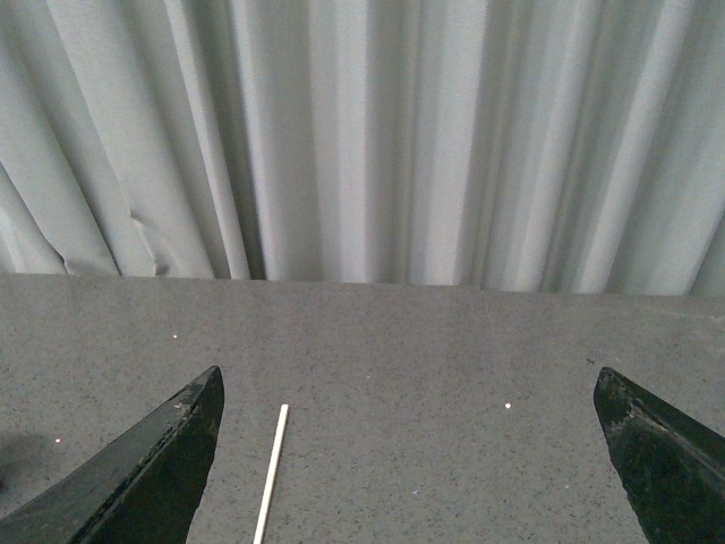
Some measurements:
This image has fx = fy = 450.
The gripper's remaining advance to be level with the chopstick at 272,472 is seven inches.
In the photo, the chopstick at 272,472 is found to the left of the gripper.
